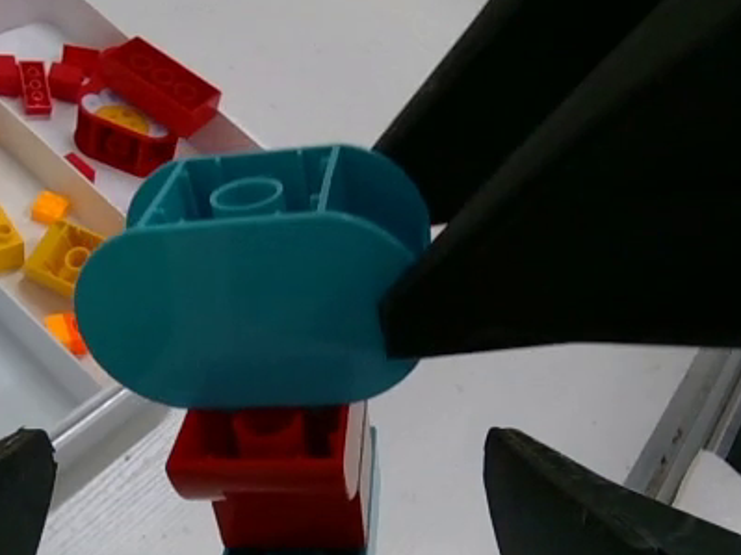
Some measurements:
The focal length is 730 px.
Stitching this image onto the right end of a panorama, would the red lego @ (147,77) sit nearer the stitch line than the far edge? yes
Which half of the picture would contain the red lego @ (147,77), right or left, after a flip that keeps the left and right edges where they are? left
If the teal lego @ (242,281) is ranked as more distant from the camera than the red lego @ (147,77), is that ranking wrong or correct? wrong
